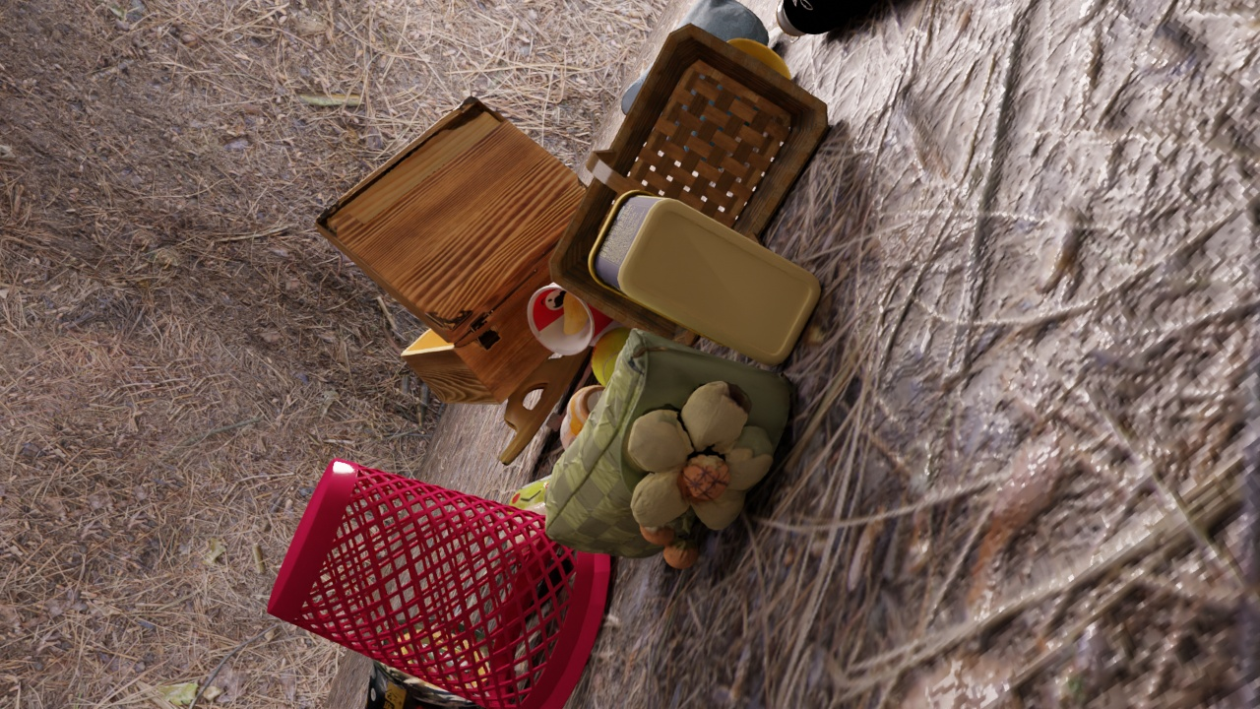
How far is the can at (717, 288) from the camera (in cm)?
62.0
